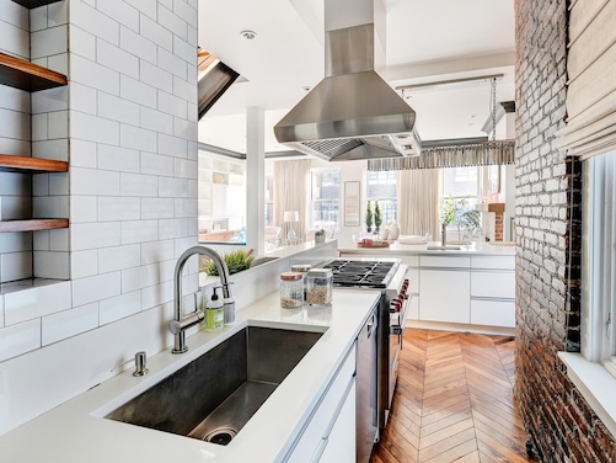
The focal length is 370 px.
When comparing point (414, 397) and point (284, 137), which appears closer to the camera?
point (284, 137)

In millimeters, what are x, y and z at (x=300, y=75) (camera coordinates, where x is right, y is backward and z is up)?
(-62, -3414, 1456)

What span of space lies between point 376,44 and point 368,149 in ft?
2.48

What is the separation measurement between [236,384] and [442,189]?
7611 millimetres

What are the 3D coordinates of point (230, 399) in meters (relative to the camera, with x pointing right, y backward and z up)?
(-0.30, -1.47, -0.66)

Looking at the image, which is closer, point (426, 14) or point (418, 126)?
point (426, 14)

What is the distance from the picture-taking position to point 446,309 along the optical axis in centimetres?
386

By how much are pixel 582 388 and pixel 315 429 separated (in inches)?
38.3

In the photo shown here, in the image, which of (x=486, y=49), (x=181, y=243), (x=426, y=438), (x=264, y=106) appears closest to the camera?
(x=181, y=243)

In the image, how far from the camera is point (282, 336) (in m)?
1.58

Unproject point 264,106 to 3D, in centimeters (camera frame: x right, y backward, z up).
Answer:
(-50, -433, 147)

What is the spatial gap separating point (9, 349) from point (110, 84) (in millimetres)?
757

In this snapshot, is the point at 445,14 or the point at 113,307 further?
the point at 445,14

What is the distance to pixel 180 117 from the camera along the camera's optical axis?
140cm

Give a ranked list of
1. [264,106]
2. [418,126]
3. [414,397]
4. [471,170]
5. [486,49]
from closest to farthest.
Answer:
[414,397]
[486,49]
[264,106]
[418,126]
[471,170]

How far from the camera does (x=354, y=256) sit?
13.9 feet

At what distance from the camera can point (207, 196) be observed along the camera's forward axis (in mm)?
7639

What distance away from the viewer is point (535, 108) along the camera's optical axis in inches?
75.0

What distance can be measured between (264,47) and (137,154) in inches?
80.3

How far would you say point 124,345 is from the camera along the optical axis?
46.0 inches

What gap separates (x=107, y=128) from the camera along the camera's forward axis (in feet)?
3.69

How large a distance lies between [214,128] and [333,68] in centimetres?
443

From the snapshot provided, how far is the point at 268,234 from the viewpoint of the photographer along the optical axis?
911 centimetres
